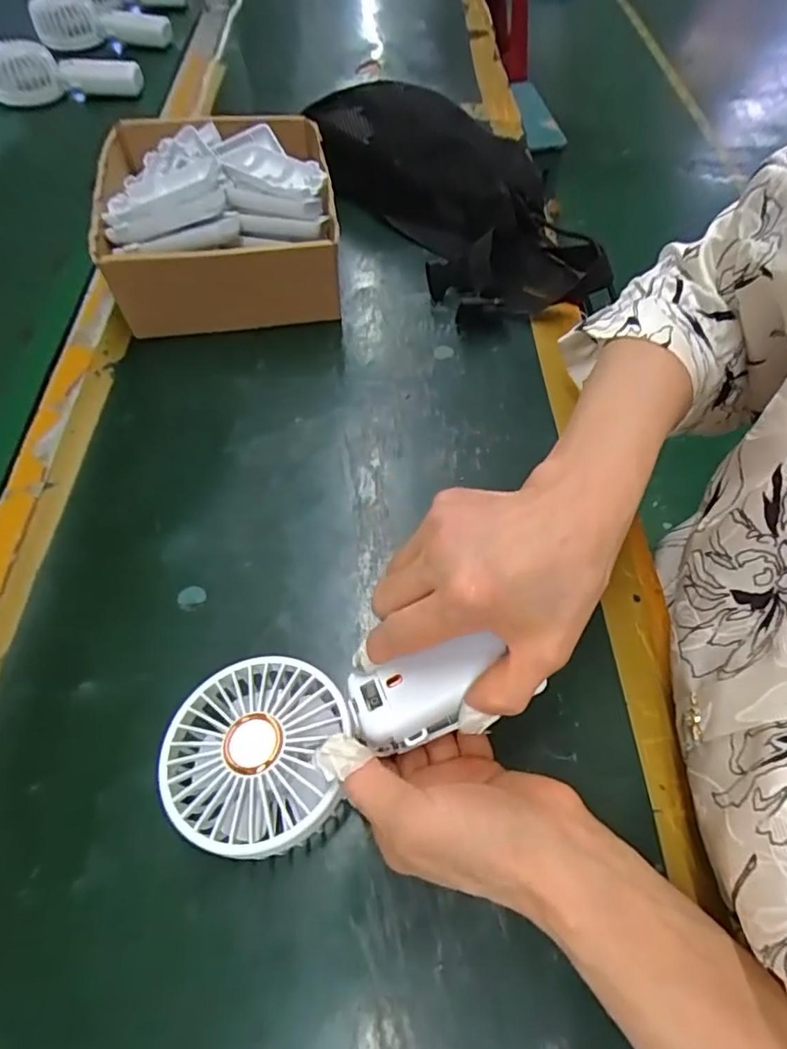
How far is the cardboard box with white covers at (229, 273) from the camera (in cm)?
48.8
